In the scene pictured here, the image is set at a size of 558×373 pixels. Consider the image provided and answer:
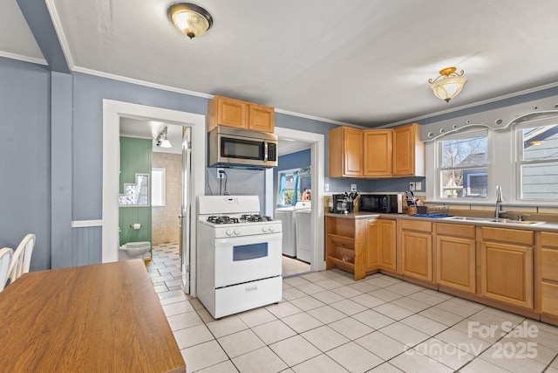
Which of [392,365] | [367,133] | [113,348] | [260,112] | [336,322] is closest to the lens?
[113,348]

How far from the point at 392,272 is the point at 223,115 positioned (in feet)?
10.3

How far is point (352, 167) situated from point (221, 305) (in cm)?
277

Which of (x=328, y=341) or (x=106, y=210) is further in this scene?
(x=106, y=210)

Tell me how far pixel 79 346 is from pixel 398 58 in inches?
109

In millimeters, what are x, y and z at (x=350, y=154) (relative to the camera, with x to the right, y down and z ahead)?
(1132, -508, 4168)

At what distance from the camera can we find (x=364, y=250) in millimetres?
3754

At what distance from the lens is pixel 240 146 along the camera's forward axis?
308 centimetres

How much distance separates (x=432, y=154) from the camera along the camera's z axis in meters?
3.98

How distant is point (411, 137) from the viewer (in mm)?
3965

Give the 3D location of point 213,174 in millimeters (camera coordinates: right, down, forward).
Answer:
(-815, -151, 3279)

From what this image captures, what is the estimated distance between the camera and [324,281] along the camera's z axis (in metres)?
3.64

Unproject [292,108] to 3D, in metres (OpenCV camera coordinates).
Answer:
(0.19, -1.09, 3.73)

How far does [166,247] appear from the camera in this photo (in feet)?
19.7

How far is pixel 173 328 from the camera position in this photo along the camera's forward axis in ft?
7.82

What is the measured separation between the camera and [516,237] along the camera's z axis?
2611mm

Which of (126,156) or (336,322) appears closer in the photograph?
(336,322)

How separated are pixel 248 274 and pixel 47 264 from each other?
70.9 inches

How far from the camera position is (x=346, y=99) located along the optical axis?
11.1ft

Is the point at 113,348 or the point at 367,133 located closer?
the point at 113,348

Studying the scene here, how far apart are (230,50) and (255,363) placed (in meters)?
2.45

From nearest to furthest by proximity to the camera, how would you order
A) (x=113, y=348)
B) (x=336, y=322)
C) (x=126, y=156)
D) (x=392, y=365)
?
1. (x=113, y=348)
2. (x=392, y=365)
3. (x=336, y=322)
4. (x=126, y=156)

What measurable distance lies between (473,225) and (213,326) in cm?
293
